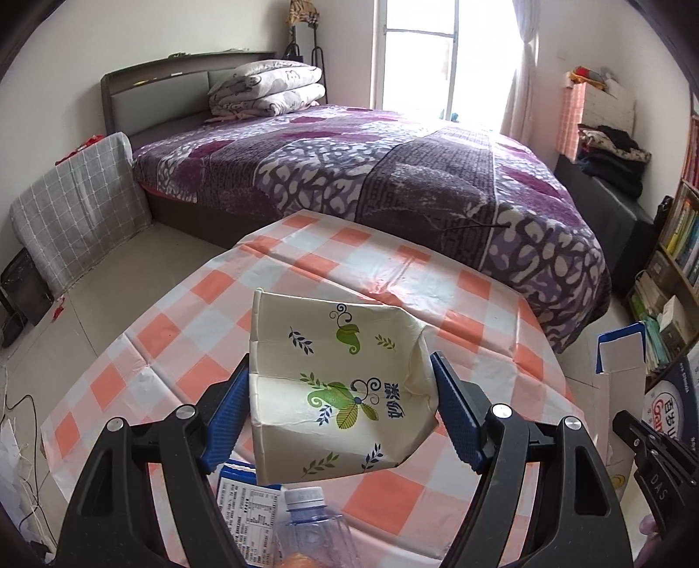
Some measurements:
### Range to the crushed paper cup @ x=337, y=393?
0.101m

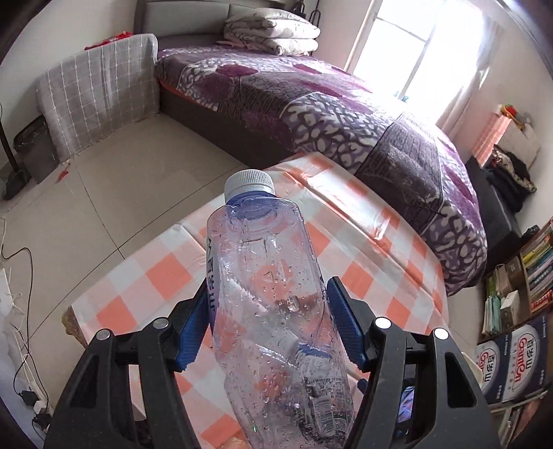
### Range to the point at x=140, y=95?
0.803m

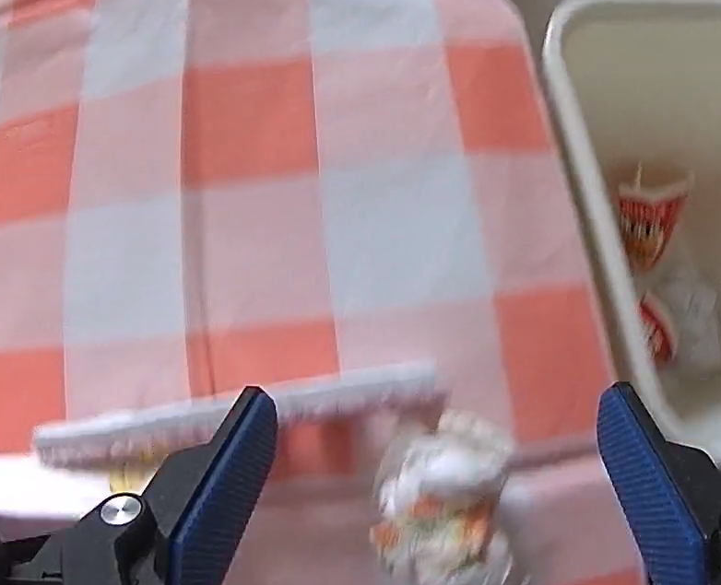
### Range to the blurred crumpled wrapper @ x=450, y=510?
0.158m

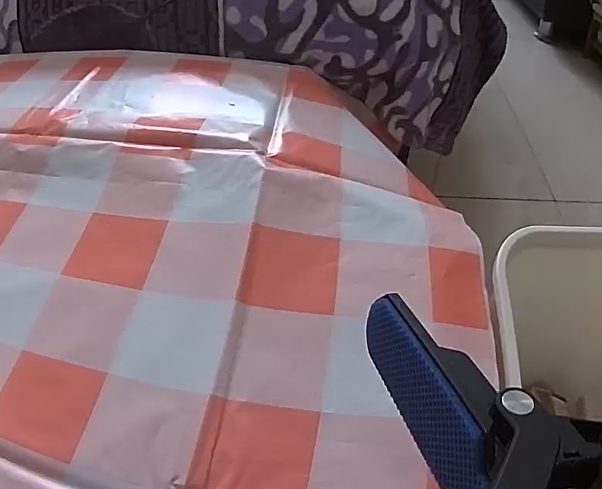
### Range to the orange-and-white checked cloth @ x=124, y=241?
0.290m

